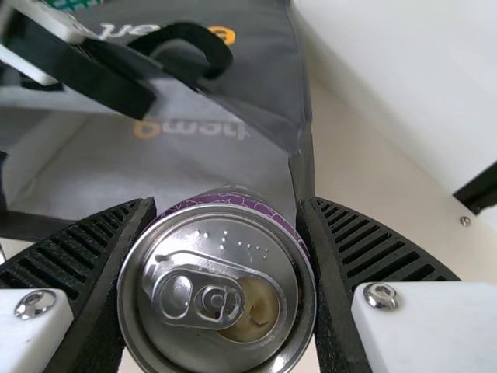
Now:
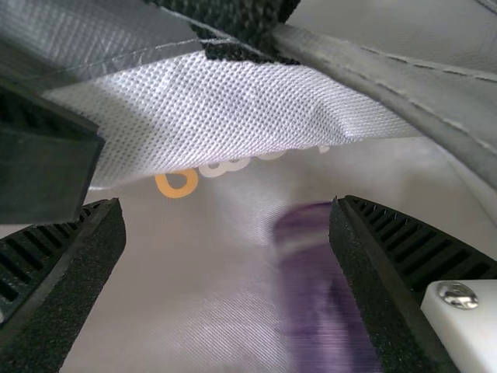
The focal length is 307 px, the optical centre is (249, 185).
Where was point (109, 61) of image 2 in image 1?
[157, 74]
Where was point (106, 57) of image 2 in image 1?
[157, 73]
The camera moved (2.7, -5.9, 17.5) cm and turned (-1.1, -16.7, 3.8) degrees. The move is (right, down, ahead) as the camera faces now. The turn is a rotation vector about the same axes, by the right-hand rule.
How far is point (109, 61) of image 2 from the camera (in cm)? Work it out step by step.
In image 1: (157, 74)
Lens distortion: small
With the camera's turn undone = (157, 74) rotated by (1.1, 16.7, -3.8) degrees = (242, 76)
Disparity in x = 242 − 109 = 133 px
Pixels from centre = 242 − 249 = -7 px
Depth = (focal length × move right − pixels from centre × move ahead) ÷ disparity = (307 × 2.7 − (-7) × 17.5) ÷ 133 = (828.9 − (-122.5)) ÷ 133 = 951.4 ÷ 133 = 7.2 cm
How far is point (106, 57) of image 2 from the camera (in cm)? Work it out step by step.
In image 1: (157, 73)
Lens distortion: small
With the camera's turn undone = (157, 73) rotated by (1.1, 16.7, -3.8) degrees = (242, 75)
Disparity in x = 242 − 106 = 136 px
Pixels from centre = 242 − 249 = -7 px
Depth = (focal length × move right − pixels from centre × move ahead) ÷ disparity = (307 × 2.7 − (-7) × 17.5) ÷ 136 = (828.9 − (-122.5)) ÷ 136 = 951.4 ÷ 136 = 7.0 cm
